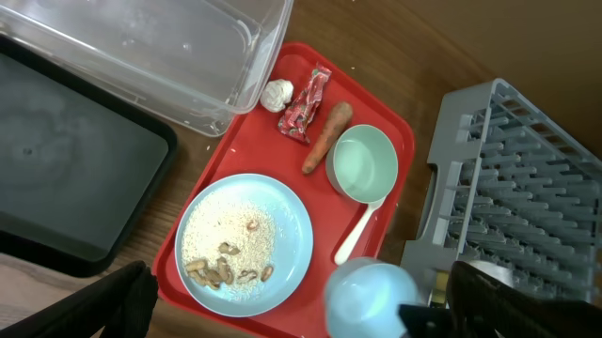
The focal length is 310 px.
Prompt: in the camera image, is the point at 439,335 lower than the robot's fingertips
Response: Yes.

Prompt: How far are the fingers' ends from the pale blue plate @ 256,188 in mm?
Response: 330 millimeters.

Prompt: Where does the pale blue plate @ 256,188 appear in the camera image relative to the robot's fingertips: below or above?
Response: Above.

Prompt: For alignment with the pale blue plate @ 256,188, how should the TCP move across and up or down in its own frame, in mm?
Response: 63 millimeters left and 135 millimeters down.

